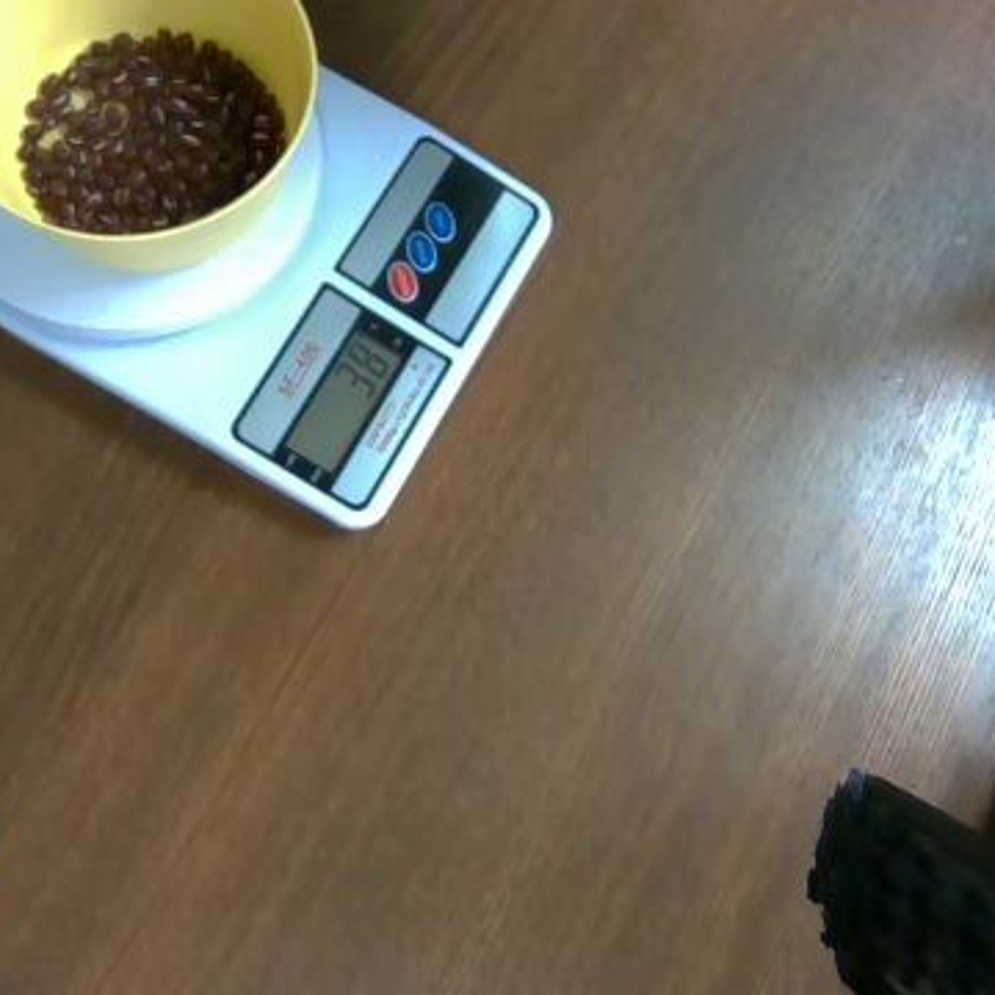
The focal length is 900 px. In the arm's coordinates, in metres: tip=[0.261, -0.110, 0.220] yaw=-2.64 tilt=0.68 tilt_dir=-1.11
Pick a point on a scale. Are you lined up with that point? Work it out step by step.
Scale: pixel (297, 346)
Going straight down, the gripper lands at: (391, 739)
Error right in the image ~ -0.037 m
Error up in the image ~ 0.139 m
Image right, in the arm's axes = (cos(yaw), sin(yaw)) = (cos(-2.64), sin(-2.64)) = (-0.877, -0.481)
Image up, in the arm's axes = (-sin(yaw), cos(yaw)) = (0.481, -0.877)
Move = error right * image right + error up * image up = -0.037 * (-0.877, -0.481) + 0.139 * (0.481, -0.877) = (0.099, -0.104) m
Goal = tip + move = (0.261, -0.110) + (0.099, -0.104) = (0.360, -0.214) m
Distance to move = sqrt(0.099**2 + (-0.104)**2) = 0.144 m
Lined up (within 0.02 m)? 0.144 >= 0.02, so no
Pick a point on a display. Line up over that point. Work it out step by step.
Display: pixel (346, 399)
Going straight down, the gripper lands at: (391, 739)
Error right in the image ~ -0.018 m
Error up in the image ~ 0.121 m
Image right, in the arm's axes = (cos(yaw), sin(yaw)) = (cos(-2.64), sin(-2.64)) = (-0.877, -0.481)
Image up, in the arm's axes = (-sin(yaw), cos(yaw)) = (0.481, -0.877)
Move = error right * image right + error up * image up = -0.018 * (-0.877, -0.481) + 0.121 * (0.481, -0.877) = (0.074, -0.097) m
Goal = tip + move = (0.261, -0.110) + (0.074, -0.097) = (0.335, -0.207) m
Distance to move = sqrt(0.074**2 + (-0.097)**2) = 0.122 m
Already lined up (within 0.02 m)? 0.122 >= 0.02, so no
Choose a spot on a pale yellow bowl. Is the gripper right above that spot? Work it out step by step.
Pale yellow bowl: pixel (4, 42)
Going straight down, the gripper lands at: (391, 739)
Error right in the image ~ -0.134 m
Error up in the image ~ 0.225 m
Image right, in the arm's axes = (cos(yaw), sin(yaw)) = (cos(-2.64), sin(-2.64)) = (-0.877, -0.481)
Image up, in the arm's axes = (-sin(yaw), cos(yaw)) = (0.481, -0.877)
Move = error right * image right + error up * image up = -0.134 * (-0.877, -0.481) + 0.225 * (0.481, -0.877) = (0.226, -0.133) m
Goal = tip + move = (0.261, -0.110) + (0.226, -0.133) = (0.487, -0.243) m
Distance to move = sqrt(0.226**2 + (-0.133)**2) = 0.262 m
Lined up (within 0.02 m)? 0.262 >= 0.02, so no
